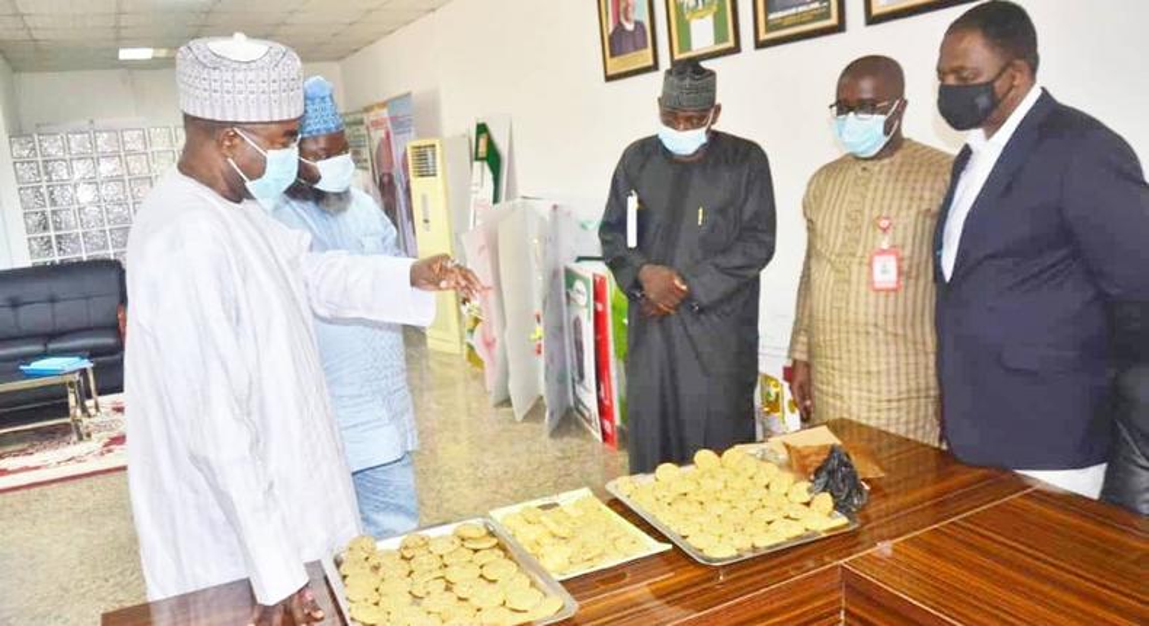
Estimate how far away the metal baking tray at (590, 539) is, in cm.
137.2
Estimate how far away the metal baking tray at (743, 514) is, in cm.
127.3
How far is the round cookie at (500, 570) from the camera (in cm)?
119.8
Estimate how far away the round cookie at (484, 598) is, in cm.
112.7
